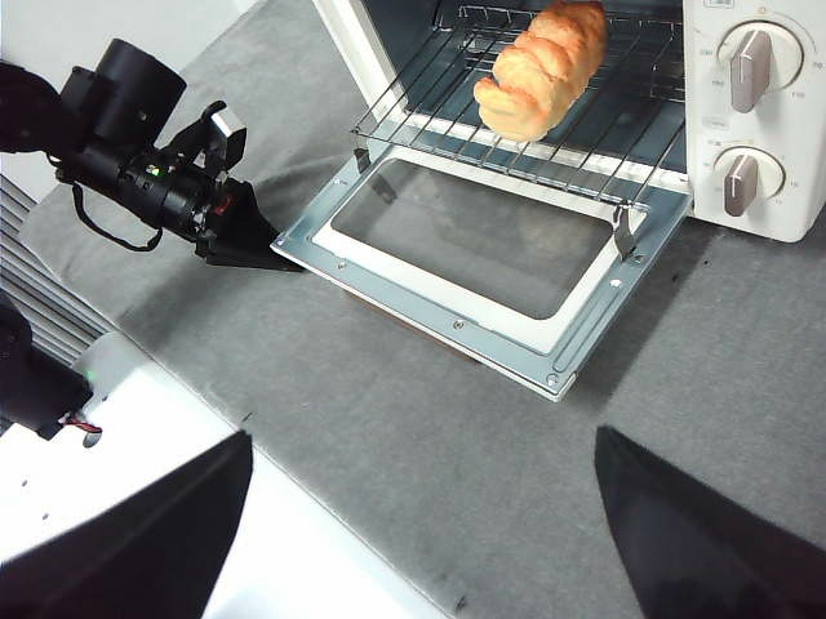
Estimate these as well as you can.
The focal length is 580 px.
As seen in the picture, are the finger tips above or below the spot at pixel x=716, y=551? above
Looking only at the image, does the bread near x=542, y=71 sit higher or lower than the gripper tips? higher
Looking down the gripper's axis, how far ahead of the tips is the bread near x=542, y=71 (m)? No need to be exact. 0.30 metres
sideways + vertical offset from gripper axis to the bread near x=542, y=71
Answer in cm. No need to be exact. 8 centimetres to the right and 8 centimetres up
